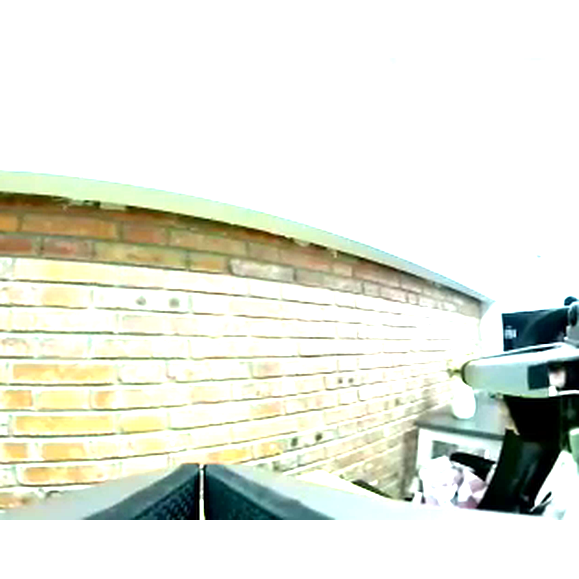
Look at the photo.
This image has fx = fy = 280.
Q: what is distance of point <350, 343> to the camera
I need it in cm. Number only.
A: 103.8
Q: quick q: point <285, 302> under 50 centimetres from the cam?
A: No.
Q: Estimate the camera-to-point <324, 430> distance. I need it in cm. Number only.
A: 88.5
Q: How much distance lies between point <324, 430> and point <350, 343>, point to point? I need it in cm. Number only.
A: 32.2
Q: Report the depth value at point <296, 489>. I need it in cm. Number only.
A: 8.0
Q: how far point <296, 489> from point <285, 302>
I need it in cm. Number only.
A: 79.1
